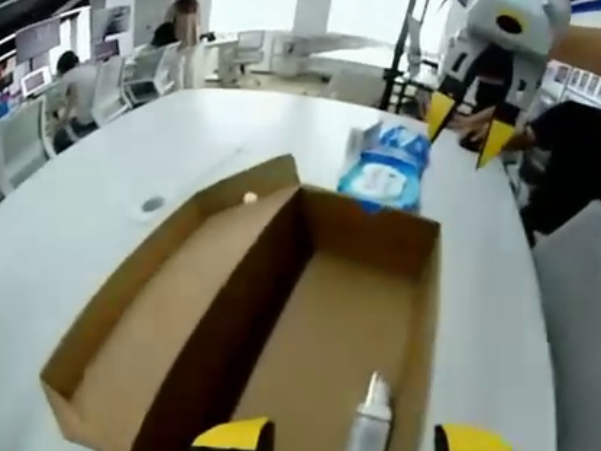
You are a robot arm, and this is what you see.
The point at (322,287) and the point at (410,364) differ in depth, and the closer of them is the point at (410,364).
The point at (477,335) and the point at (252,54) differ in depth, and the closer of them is the point at (477,335).
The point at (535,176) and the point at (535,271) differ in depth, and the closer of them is the point at (535,271).
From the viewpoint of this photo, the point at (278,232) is 298 millimeters away.
